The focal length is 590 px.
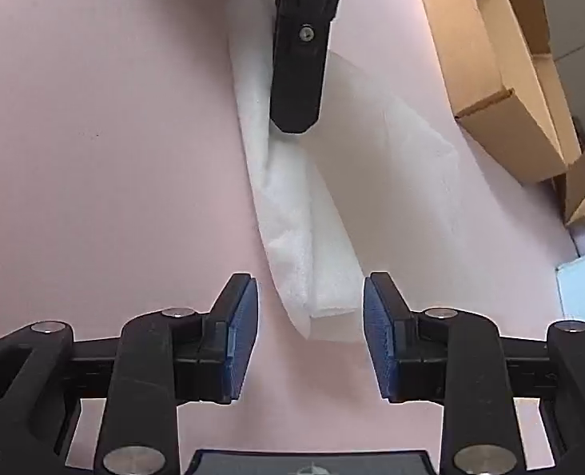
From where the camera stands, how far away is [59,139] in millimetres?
161

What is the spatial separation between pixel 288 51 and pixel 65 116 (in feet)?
0.267

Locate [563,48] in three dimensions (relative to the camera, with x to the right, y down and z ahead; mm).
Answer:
(1063, -710, 2077)

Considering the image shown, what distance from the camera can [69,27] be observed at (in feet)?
0.574

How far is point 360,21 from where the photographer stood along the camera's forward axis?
0.361 metres

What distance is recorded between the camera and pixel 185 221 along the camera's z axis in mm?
191

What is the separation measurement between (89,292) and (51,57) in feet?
0.237

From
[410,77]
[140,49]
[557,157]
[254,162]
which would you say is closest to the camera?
[140,49]

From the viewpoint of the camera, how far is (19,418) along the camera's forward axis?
66 mm

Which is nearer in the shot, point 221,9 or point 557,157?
point 221,9

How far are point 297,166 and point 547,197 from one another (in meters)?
0.509

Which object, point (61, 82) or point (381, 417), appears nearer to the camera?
point (61, 82)

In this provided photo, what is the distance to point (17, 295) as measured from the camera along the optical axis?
0.452ft

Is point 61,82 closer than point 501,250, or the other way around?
point 61,82

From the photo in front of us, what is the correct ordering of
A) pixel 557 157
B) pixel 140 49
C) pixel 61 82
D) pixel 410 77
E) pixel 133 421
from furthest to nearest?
pixel 557 157, pixel 410 77, pixel 140 49, pixel 61 82, pixel 133 421

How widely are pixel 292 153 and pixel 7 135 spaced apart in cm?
11.8

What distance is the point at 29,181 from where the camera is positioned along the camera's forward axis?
0.150 m

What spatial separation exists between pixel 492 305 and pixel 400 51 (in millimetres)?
189

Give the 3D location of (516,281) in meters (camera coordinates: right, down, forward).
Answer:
(0.173, 0.038, 0.444)

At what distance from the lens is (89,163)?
16.7 centimetres

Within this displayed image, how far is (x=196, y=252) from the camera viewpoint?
19.1cm

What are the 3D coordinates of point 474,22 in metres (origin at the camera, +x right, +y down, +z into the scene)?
(0.152, -0.175, 0.457)
